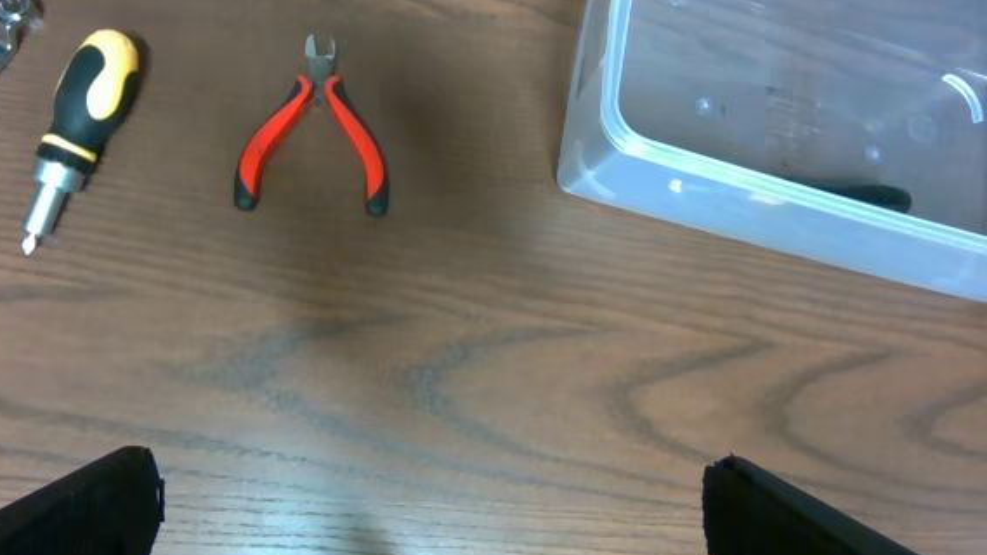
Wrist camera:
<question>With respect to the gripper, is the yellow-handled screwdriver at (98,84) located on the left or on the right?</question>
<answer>left</answer>
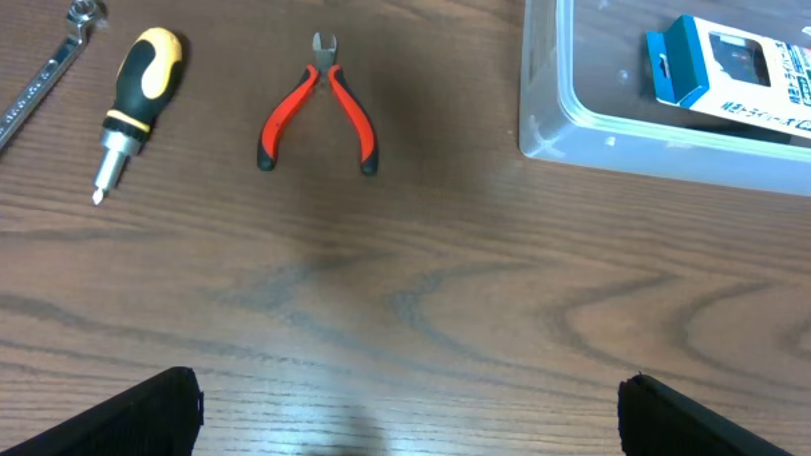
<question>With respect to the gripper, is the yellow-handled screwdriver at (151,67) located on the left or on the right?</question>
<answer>left</answer>
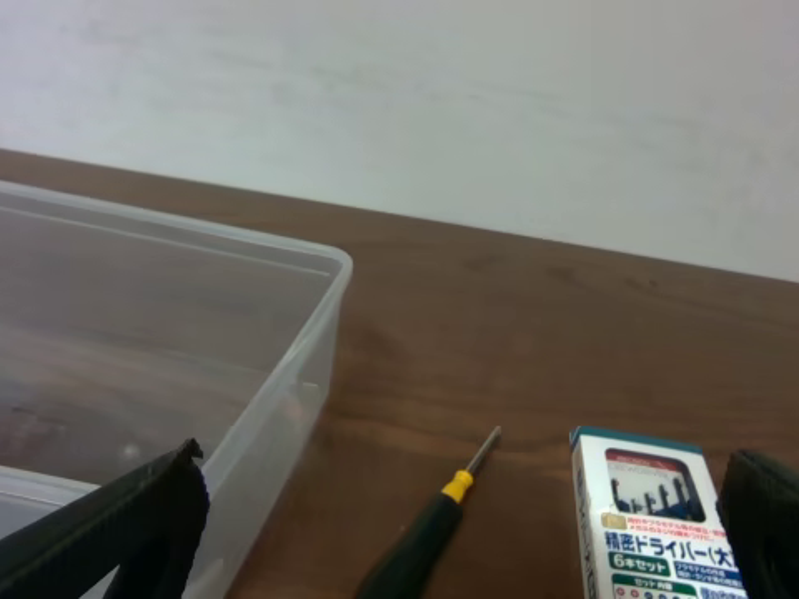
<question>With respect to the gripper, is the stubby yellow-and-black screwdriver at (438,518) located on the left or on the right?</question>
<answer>left</answer>
